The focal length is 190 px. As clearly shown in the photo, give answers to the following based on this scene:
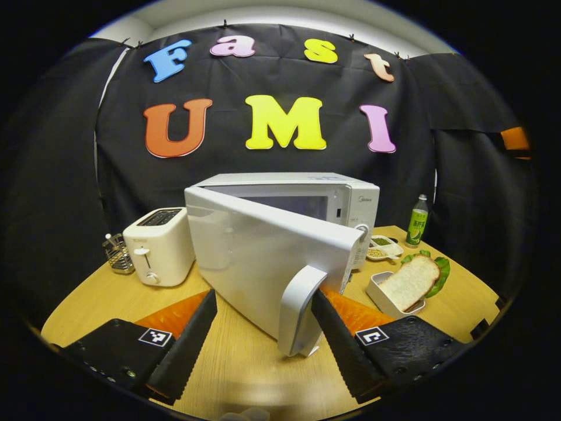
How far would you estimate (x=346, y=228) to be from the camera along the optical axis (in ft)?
0.472

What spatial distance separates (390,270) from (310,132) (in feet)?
2.208

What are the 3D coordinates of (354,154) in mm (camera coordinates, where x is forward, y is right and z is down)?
(779, 343, -294)

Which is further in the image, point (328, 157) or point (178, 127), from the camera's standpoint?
point (328, 157)

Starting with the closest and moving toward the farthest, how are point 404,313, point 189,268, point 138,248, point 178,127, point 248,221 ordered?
1. point 248,221
2. point 404,313
3. point 138,248
4. point 189,268
5. point 178,127

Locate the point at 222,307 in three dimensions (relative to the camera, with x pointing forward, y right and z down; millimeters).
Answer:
(305, -109, 215)

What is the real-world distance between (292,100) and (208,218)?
73.0 centimetres

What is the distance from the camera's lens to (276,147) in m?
0.738

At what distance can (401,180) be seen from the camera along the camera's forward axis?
0.812 m

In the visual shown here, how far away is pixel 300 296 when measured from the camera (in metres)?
0.129

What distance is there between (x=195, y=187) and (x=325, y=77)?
2.844 ft

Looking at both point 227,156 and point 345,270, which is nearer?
point 345,270

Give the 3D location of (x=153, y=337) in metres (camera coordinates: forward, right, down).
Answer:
(0.055, -0.062, 0.073)

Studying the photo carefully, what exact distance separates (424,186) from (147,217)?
49.30 inches

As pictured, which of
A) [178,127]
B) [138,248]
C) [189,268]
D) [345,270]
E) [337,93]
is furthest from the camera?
[337,93]

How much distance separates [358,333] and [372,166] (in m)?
0.878

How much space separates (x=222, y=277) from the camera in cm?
28.2

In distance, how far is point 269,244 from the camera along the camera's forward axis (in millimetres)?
176

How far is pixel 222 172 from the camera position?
2.329 ft

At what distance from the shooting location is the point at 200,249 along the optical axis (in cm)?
32.5

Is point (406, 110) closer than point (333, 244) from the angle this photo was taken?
No

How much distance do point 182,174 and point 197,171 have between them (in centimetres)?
6.2

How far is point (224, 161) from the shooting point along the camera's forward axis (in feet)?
2.307
